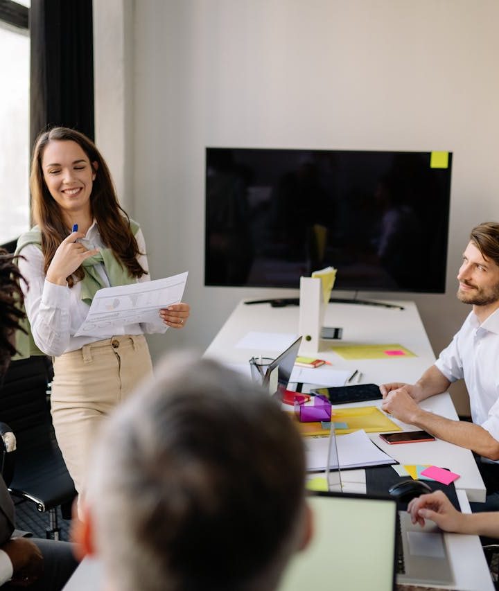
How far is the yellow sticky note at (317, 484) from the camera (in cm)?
158.0
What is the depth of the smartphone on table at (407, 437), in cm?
186.8
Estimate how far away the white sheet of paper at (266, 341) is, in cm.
287.5
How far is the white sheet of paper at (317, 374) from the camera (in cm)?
240.2
